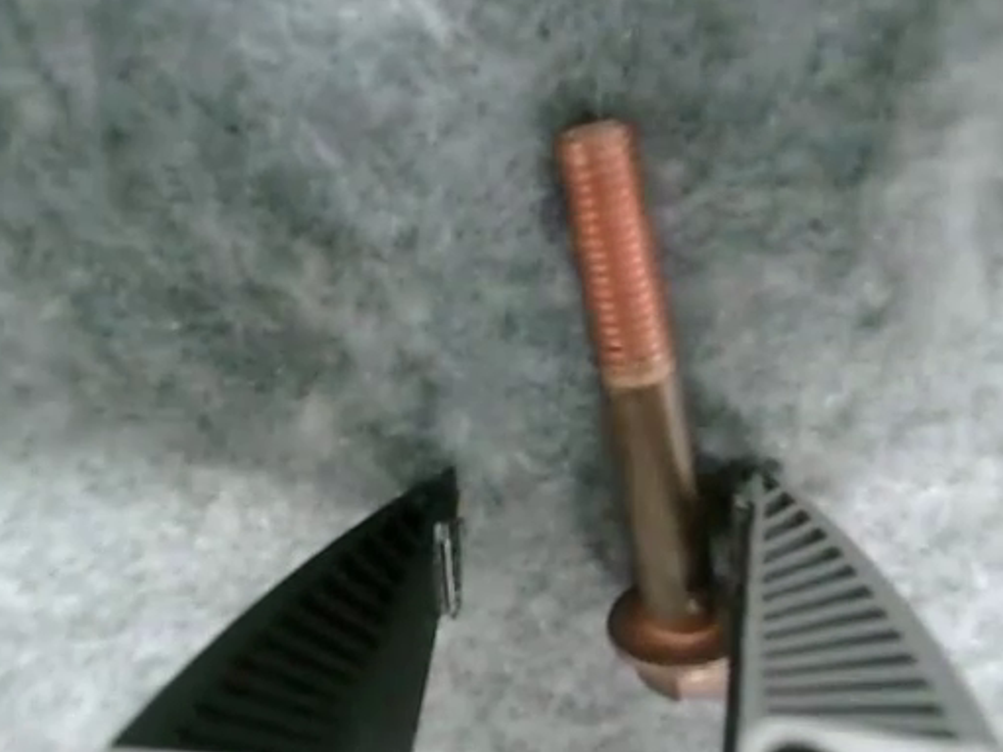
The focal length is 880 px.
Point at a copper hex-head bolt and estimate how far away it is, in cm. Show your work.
Location: (663, 625)
Endpoints: (582, 126), (677, 696)
Size in pixels = √((677 - 582)² + (696 - 126)²) = 578 px
True size ≈ 6.9 cm
Distance from the camera = focal length × true size / size in pixels = 880 × 6.9 / 578 = 10.5 cm
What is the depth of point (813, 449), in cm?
11.4
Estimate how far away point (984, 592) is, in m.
0.124
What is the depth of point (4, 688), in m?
0.132
